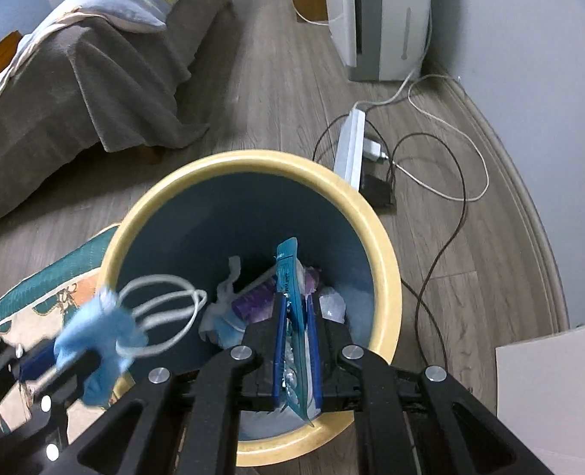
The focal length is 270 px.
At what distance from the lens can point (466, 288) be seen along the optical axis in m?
0.393

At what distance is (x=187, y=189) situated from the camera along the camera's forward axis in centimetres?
24.0

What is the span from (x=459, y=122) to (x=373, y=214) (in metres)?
0.606

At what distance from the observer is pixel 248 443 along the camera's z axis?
138 mm

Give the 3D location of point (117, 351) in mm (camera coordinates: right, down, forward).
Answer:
(-101, 65, 116)

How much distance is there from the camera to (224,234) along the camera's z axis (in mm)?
308

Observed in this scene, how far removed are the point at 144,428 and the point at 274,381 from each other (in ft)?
0.134

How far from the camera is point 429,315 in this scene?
0.387 metres

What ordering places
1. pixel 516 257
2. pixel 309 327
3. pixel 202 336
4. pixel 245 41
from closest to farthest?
1. pixel 309 327
2. pixel 202 336
3. pixel 516 257
4. pixel 245 41

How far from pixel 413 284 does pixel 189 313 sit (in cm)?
35.6

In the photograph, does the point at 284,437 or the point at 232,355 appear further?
the point at 284,437

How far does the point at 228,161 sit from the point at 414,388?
225mm

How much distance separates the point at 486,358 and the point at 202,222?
0.493m

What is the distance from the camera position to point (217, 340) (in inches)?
13.53

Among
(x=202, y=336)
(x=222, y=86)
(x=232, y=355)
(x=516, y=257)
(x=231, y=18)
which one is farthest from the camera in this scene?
(x=231, y=18)

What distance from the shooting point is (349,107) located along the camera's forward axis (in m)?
0.623

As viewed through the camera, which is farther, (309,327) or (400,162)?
(400,162)

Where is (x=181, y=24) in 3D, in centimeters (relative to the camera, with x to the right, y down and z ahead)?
(-37.7, -71.9, 61.7)

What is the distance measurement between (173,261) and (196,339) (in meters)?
0.122

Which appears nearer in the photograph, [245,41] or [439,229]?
[439,229]

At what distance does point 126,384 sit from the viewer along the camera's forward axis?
0.157m

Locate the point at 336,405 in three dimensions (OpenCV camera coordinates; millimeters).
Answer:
(13, 49, 65)

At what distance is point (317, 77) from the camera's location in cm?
70.7
